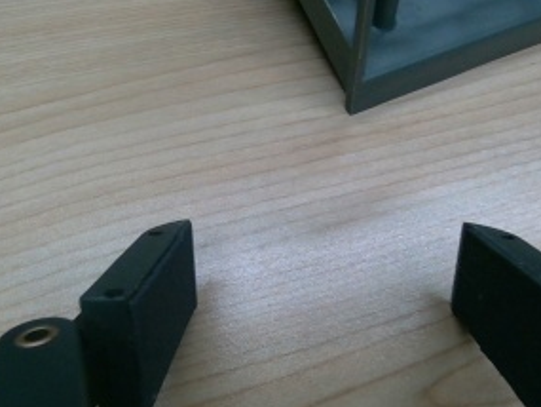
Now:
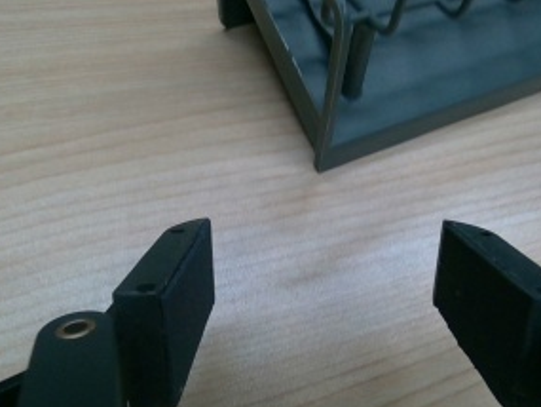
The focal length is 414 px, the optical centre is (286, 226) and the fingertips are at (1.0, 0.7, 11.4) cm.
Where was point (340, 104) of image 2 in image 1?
[371, 35]
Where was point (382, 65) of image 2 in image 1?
out of view
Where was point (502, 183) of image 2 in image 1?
out of view
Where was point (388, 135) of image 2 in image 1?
[426, 72]
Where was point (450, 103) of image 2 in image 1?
[496, 32]
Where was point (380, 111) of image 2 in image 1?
[416, 42]
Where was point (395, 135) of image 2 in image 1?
[434, 73]
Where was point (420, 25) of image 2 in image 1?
out of view
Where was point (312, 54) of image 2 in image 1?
out of view
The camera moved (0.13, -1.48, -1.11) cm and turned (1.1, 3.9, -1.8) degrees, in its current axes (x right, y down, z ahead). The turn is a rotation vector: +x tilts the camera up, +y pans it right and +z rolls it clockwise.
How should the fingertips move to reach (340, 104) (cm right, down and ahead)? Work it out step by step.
In image 1: (371, 35)
Lens distortion: small
Without the rotation = (371, 35) rotated by (-1.1, -3.9, 1.8) degrees = (347, 49)
Disparity in y = 49 - 104 = -55 px
Pixels from centre = 49 - 226 = -177 px
Depth = (focal length * move down - pixels from centre * move ahead) / disparity = (414 * (-1.48) - (-177) * (-1.11)) / (-55) = (-612.72 - 196.47) / (-55) = -809.19 / (-55) = 14.7 cm
Right of the camera = (x - centre x) * depth / focal length = (340 - 286) * 14.7 / 414 = 1.9 cm
Down from the camera = (y - centre y) * depth / focal length = (104 - 226) * 14.7 / 414 = -4.3 cm
From the fingertips = (right, down, depth) - fingertips = (1.9, -4.3, 14.7) - (1.0, 0.7, 11.4) = (0.9, -5.0, 3.3) cm
Between the fingers? no
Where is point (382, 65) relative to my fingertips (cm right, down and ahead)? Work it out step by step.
In image 1: out of view, so can't triangulate
Depth ~ 15.4 cm
Right of the camera = (x - centre x) * depth / focal length = (382 - 286) * 15.4 / 414 = 3.6 cm
Down from the camera = (y - centre y) * depth / focal length = (65 - 226) * 15.4 / 414 = -6.0 cm
From the fingertips = (right, down, depth) - fingertips = (3.6, -6.0, 15.4) - (1.0, 0.7, 11.4) = (2.6, -6.7, 4.0) cm
Between the fingers? no
